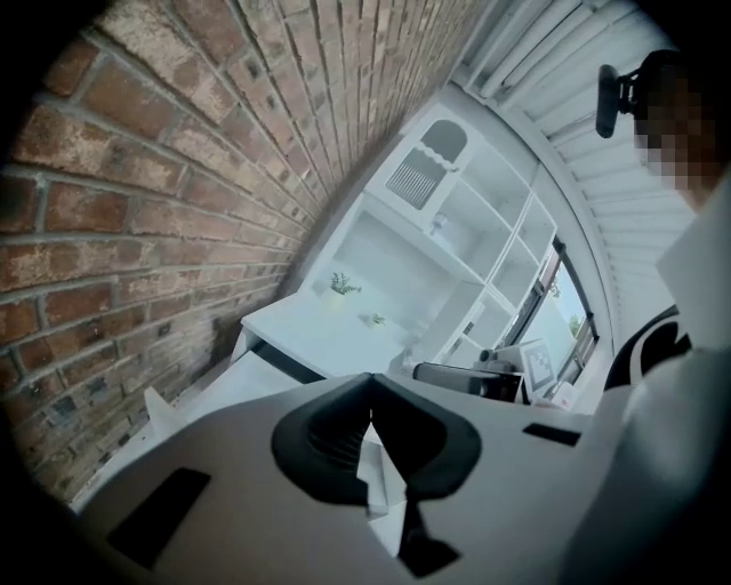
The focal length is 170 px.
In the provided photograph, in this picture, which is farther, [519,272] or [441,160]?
[519,272]

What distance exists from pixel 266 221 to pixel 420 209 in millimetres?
567

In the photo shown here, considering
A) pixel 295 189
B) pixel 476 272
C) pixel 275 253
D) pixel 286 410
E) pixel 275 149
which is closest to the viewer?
pixel 286 410

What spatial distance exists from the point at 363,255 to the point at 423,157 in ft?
1.869

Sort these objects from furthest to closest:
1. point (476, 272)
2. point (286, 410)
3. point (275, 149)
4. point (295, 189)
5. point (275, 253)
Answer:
point (476, 272) > point (275, 253) > point (295, 189) > point (275, 149) > point (286, 410)

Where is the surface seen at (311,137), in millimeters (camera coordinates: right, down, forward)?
(-142, -388, 335)

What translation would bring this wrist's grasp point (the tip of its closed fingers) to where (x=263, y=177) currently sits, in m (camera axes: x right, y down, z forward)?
(-0.236, -0.303, 0.191)

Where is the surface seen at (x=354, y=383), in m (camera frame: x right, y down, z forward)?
(-0.008, 0.054, 0.094)

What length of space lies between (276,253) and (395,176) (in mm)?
567

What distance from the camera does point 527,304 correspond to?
149.7cm

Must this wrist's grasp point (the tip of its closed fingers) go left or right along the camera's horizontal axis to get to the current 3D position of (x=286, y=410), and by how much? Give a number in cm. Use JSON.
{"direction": "left", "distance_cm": 4.3}

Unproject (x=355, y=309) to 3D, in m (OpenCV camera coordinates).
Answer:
(-0.071, 0.100, 0.993)

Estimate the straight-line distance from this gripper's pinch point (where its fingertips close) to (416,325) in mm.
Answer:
992

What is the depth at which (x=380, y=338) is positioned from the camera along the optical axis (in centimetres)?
83.9

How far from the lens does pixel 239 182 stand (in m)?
0.251

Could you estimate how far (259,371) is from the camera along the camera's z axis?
1.382 feet

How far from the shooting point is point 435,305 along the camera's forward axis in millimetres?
1027

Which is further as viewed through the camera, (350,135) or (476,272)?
(476,272)

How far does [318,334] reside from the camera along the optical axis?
51.7 cm

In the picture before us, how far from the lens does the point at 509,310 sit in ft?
2.483

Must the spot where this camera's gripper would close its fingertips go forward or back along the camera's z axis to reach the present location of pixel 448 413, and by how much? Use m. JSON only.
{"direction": "back", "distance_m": 0.051}

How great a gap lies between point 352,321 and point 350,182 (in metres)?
0.723

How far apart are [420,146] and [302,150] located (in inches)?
21.54

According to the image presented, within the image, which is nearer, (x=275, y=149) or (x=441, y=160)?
(x=275, y=149)

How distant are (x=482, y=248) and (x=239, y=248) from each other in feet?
3.627

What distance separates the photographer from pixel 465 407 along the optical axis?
0.202 feet

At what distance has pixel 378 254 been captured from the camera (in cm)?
95.2
